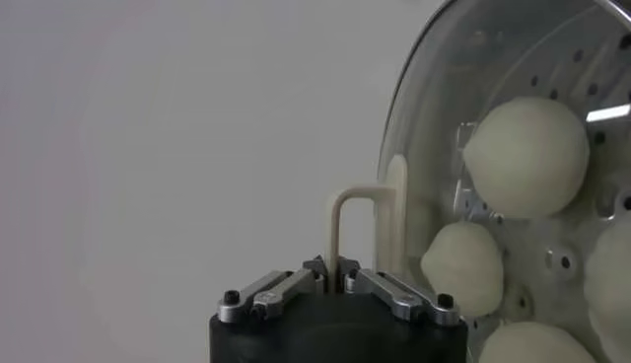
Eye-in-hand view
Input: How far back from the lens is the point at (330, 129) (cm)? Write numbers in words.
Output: fifty centimetres
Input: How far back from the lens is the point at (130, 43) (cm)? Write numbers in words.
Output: forty-nine centimetres
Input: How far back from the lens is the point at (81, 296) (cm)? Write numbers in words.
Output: fifty-one centimetres
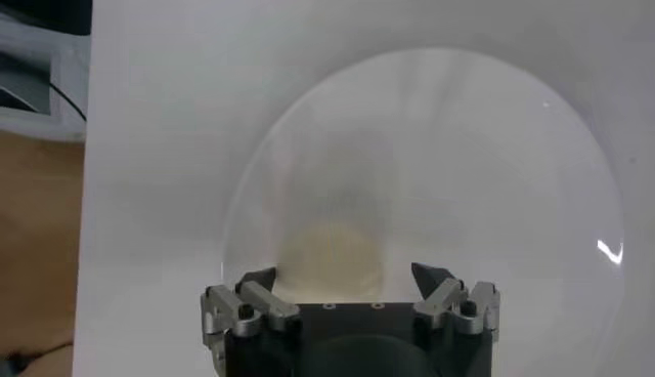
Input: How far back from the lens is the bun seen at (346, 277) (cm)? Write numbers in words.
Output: twenty-six centimetres
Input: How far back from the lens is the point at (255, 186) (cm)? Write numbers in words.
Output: twenty-three centimetres
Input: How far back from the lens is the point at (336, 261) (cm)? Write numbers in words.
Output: twenty-six centimetres
